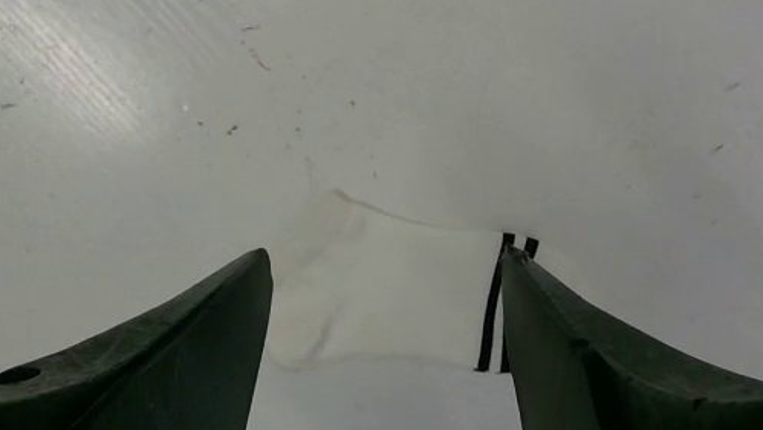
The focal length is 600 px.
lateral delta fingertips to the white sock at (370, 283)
1.4 cm to the left
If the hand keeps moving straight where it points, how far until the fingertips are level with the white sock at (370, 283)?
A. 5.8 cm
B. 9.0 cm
B. 9.0 cm
